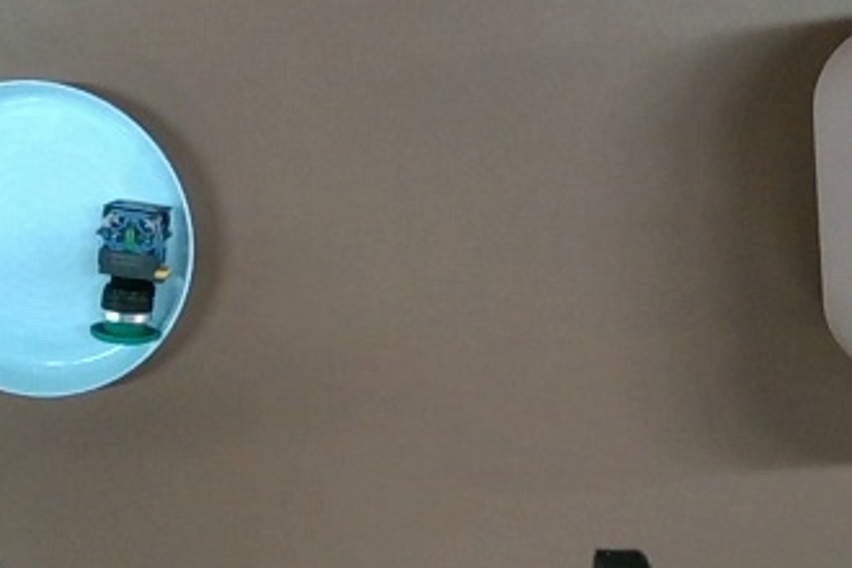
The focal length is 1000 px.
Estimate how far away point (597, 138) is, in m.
0.559
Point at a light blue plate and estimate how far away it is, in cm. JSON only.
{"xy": [1, 184], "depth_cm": 58.3}
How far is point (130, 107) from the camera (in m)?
0.574
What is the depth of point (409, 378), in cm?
58.7
